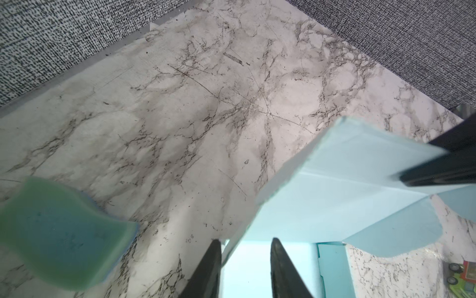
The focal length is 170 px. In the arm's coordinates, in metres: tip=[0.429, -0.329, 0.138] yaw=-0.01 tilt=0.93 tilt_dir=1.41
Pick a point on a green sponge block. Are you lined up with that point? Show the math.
Green sponge block: at (70, 242)
Spot straight below the gripper: (222, 244)
Error right in the picture ≈ -0.143 m
Error up in the picture ≈ 0.004 m
Picture right, in the arm's axes = (cos(yaw), sin(yaw)) = (cos(-0.01), sin(-0.01)) = (1.000, -0.010)
Picture up, in the arm's axes = (-sin(yaw), cos(yaw)) = (0.010, 1.000)
Move = error right · picture right + error up · picture up = -0.143 · (1.000, -0.010) + 0.004 · (0.010, 1.000) = (-0.143, 0.005) m
Goal = tip + move = (0.429, -0.329) + (-0.143, 0.005) = (0.286, -0.324) m
Length of the move = √((-0.143)² + 0.005²) = 0.143 m
Lined up (within 0.02 m)? 0.143 ≥ 0.02, so no
